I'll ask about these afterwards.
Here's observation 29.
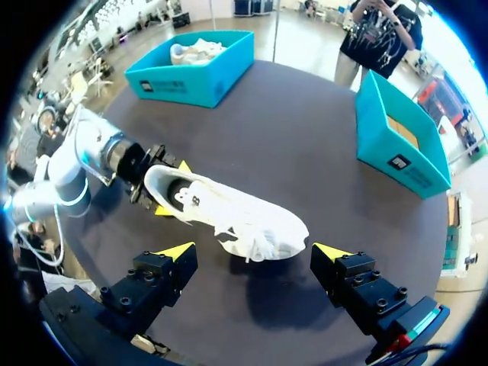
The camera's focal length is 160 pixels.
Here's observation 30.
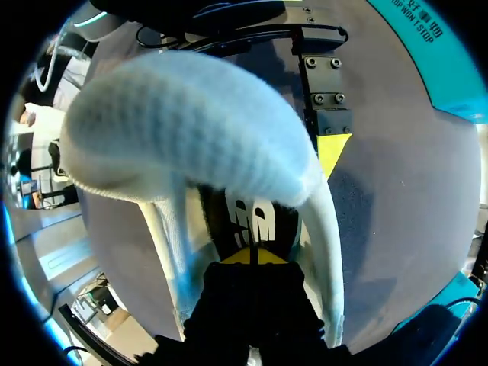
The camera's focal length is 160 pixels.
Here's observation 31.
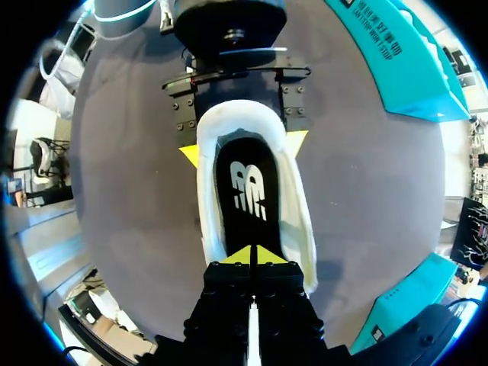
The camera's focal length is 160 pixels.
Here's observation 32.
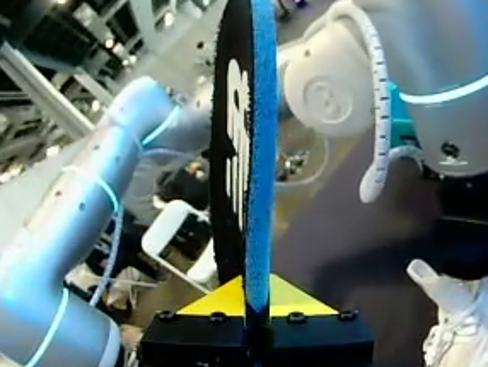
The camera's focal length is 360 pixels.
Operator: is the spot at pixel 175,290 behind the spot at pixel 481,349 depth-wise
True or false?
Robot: True.
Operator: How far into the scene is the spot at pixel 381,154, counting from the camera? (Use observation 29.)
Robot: The distance from the camera to the spot at pixel 381,154 is 297 mm.
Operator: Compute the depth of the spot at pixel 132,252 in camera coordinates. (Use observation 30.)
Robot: From the lens, the spot at pixel 132,252 is about 167 mm away.
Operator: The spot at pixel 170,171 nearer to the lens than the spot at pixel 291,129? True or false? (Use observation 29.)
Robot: True.
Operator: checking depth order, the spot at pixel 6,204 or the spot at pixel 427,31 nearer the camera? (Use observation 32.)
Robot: Looking at the spot at pixel 6,204 and the spot at pixel 427,31, the camera sits closer to the spot at pixel 427,31.
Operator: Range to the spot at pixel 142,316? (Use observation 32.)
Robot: From where the picture was taken, the spot at pixel 142,316 is about 3615 mm away.
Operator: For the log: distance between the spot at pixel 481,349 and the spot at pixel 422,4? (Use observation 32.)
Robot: The vector from the spot at pixel 481,349 to the spot at pixel 422,4 has a length of 355 mm.
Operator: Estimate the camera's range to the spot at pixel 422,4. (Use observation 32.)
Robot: The depth at the spot at pixel 422,4 is 185 mm.
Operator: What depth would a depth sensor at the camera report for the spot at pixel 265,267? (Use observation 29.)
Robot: Looking through the camera, the spot at pixel 265,267 is about 282 mm away.
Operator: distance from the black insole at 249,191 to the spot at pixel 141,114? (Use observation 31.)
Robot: The distance from the black insole at 249,191 to the spot at pixel 141,114 is 191 mm.
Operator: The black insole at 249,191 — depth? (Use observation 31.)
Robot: The distance from the camera to the black insole at 249,191 is 151 mm.
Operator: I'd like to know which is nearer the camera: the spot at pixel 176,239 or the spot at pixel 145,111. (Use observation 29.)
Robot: Between the spot at pixel 176,239 and the spot at pixel 145,111, the lens is nearest to the spot at pixel 176,239.
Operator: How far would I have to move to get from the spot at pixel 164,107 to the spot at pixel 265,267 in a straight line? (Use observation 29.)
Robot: distance from the spot at pixel 164,107 to the spot at pixel 265,267 is roughly 529 mm
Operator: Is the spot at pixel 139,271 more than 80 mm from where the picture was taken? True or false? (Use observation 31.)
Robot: True.
